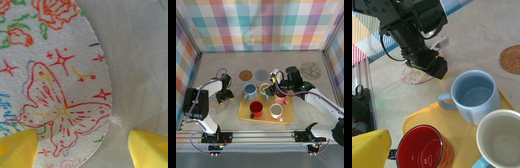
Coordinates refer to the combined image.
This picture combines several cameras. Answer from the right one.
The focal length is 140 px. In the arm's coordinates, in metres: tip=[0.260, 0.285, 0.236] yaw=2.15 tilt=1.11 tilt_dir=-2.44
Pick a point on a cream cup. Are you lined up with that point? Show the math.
Cream cup: at (505, 138)
Going straight down, the gripper lands at: (481, 161)
Error right in the image ~ 0.044 m
Error up in the image ~ 0.049 m
Image right, in the arm's axes = (cos(yaw), sin(yaw)) = (cos(2.15), sin(2.15)) = (-0.547, 0.837)
Image up, in the arm's axes = (-sin(yaw), cos(yaw)) = (-0.837, -0.547)
Move = error right * image right + error up * image up = 0.044 * (-0.547, 0.837) + 0.049 * (-0.837, -0.547) = (-0.065, 0.010) m
New position = tip + move = (0.260, 0.285) + (-0.065, 0.010) = (0.195, 0.295) m
Length of the move = sqrt((-0.065)**2 + 0.010**2) = 0.066 m
Lined up (within 0.02 m)? 0.066 >= 0.02, so no
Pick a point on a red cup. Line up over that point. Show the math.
Red cup: at (421, 148)
Going straight down, the gripper lands at: (481, 161)
Error right in the image ~ -0.136 m
Error up in the image ~ 0.039 m
Image right, in the arm's axes = (cos(yaw), sin(yaw)) = (cos(2.15), sin(2.15)) = (-0.547, 0.837)
Image up, in the arm's axes = (-sin(yaw), cos(yaw)) = (-0.837, -0.547)
Move = error right * image right + error up * image up = -0.136 * (-0.547, 0.837) + 0.039 * (-0.837, -0.547) = (0.042, -0.135) m
New position = tip + move = (0.260, 0.285) + (0.042, -0.135) = (0.302, 0.150) m
Length of the move = sqrt(0.042**2 + (-0.135)**2) = 0.141 m
Lined up before the move (within 0.02 m)? 0.141 >= 0.02, so no
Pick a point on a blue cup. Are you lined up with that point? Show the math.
Blue cup: at (476, 94)
Going straight down, the gripper lands at: (481, 161)
Error right in the image ~ -0.004 m
Error up in the image ~ 0.160 m
Image right, in the arm's axes = (cos(yaw), sin(yaw)) = (cos(2.15), sin(2.15)) = (-0.547, 0.837)
Image up, in the arm's axes = (-sin(yaw), cos(yaw)) = (-0.837, -0.547)
Move = error right * image right + error up * image up = -0.004 * (-0.547, 0.837) + 0.160 * (-0.837, -0.547) = (-0.132, -0.091) m
New position = tip + move = (0.260, 0.285) + (-0.132, -0.091) = (0.128, 0.194) m
Length of the move = sqrt((-0.132)**2 + (-0.091)**2) = 0.160 m
Lined up (within 0.02 m)? 0.160 >= 0.02, so no
